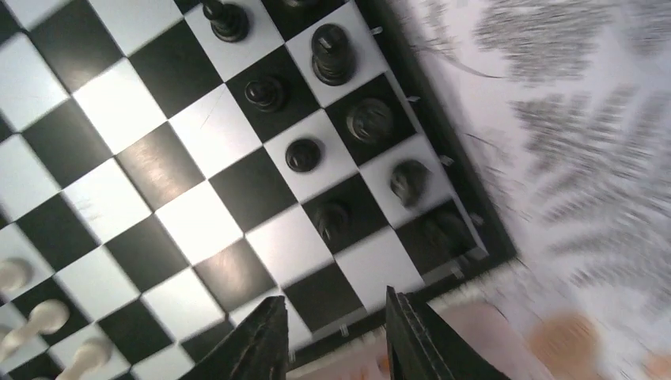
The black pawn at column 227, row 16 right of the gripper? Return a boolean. False
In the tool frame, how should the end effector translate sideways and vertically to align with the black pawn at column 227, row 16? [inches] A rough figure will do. Left by 2 in, up by 3 in.
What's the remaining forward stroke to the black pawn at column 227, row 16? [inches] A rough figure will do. About 3 in.
